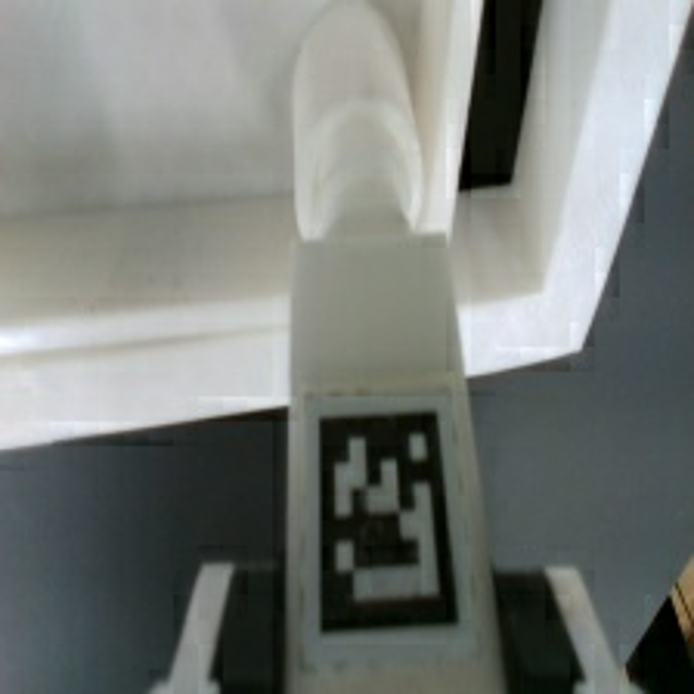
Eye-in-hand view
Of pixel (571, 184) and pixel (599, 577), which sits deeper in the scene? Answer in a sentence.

Pixel (599, 577) is more distant.

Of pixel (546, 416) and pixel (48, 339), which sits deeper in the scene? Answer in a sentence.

Pixel (546, 416) is more distant.

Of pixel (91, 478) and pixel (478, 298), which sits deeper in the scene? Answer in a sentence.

Pixel (91, 478) is more distant.

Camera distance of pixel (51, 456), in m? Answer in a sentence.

I'd estimate 0.203 m.

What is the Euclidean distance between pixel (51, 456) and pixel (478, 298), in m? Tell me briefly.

Straight line: 0.175 m.

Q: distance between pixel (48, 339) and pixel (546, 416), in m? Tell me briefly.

Just about 0.200 m.

